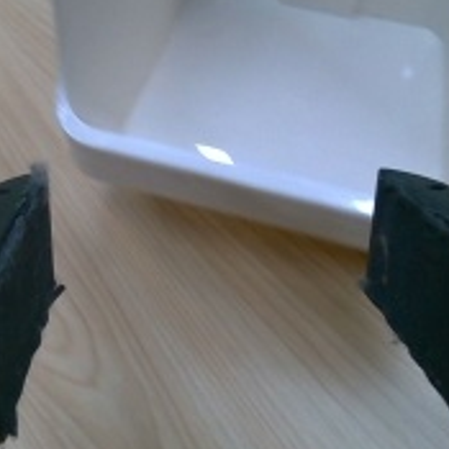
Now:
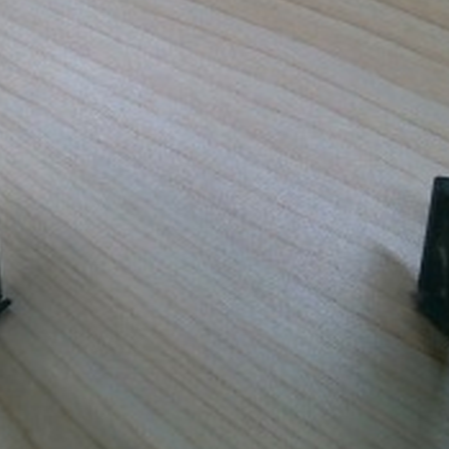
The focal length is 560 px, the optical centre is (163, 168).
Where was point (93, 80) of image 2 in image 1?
[388, 399]
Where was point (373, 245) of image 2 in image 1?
out of view
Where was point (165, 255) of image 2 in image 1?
out of view
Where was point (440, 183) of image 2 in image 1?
on the gripper
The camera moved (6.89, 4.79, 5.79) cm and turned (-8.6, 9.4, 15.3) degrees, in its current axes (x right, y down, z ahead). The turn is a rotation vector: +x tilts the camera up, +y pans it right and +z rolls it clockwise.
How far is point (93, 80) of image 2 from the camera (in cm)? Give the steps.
In image 1: (388, 399)
Lens distortion: small
Without the rotation = (388, 399) rotated by (8.6, -9.4, -15.3) degrees = (318, 248)
Shift in x = 318 - 93 = 225 px
Pixels from centre = 318 - 163 = 155 px
Depth = (focal length · move right - pixels from centre · move ahead) / shift = (560 · 6.89 - 155 · 5.79) / 225 = (3858.4 - 897.45) / 225 = 2960.95 / 225 = 13.2 cm
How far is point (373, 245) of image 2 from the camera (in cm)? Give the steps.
In image 1: out of view, so can't triangulate
Depth ≈ 11.2 cm
